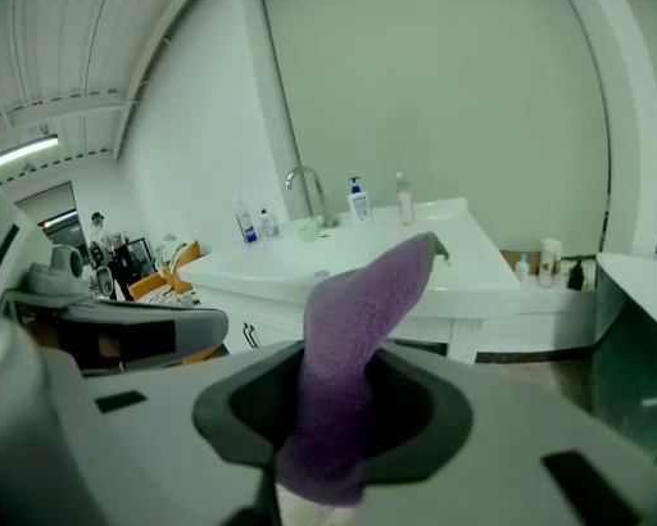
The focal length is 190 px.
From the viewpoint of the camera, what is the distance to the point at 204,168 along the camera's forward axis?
106.5cm

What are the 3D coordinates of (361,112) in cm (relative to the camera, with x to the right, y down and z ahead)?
(13.8, -65.7, 69.2)

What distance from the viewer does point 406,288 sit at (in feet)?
0.316

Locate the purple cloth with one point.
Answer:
[354,350]

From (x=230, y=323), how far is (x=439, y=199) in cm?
98.7

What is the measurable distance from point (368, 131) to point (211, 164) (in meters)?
0.962

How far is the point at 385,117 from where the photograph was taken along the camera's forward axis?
0.661m

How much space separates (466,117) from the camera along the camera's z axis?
1.714 feet

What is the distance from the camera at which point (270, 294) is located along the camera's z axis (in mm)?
396

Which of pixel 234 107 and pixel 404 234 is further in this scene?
pixel 234 107

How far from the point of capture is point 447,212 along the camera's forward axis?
1.828 ft

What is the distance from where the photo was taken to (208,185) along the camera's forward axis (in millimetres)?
1110

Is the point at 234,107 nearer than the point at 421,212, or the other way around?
the point at 421,212

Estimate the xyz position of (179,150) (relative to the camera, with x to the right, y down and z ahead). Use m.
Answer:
(-1.167, -0.831, 1.141)

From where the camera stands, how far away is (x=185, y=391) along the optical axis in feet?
0.173

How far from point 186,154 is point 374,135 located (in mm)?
1314

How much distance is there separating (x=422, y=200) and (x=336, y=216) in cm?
38.8

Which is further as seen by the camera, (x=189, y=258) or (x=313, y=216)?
(x=189, y=258)
